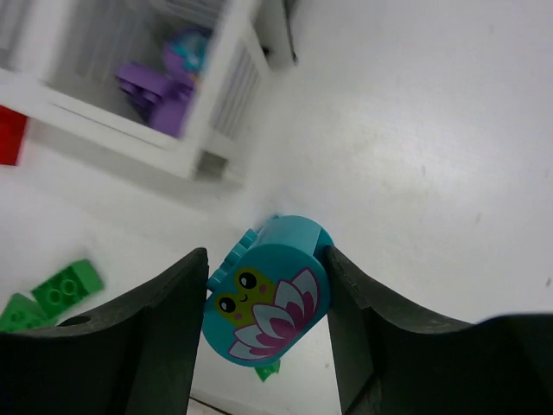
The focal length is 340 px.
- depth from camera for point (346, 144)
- around 27.7 centimetres
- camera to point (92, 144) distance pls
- around 30.0 centimetres
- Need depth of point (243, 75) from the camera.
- around 20.1 centimetres
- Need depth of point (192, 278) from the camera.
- around 11.9 centimetres
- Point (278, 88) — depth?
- around 28.1 centimetres
